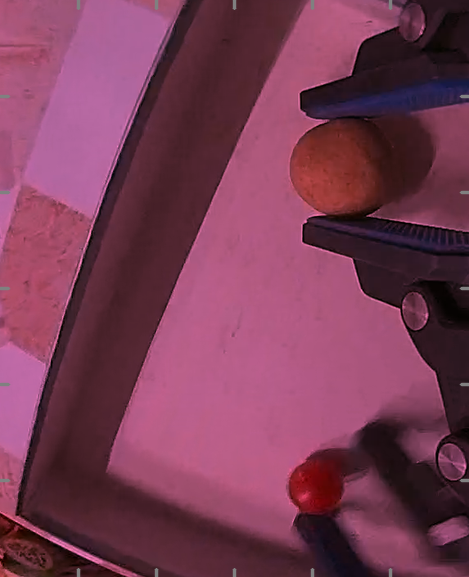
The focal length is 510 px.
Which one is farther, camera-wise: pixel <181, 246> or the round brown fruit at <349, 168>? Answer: pixel <181, 246>
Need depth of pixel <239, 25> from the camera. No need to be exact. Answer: 12 centimeters
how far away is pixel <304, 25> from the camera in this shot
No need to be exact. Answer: 12 centimeters
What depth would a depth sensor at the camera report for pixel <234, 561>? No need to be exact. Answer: 21 centimeters
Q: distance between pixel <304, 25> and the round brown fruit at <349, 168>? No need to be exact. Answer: 4 centimeters
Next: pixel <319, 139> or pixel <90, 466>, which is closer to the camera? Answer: pixel <319, 139>
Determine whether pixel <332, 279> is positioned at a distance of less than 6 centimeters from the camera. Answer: no
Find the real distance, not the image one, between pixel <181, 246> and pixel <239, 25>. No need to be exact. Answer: 7 centimeters
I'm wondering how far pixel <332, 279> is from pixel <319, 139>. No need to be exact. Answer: 5 centimeters
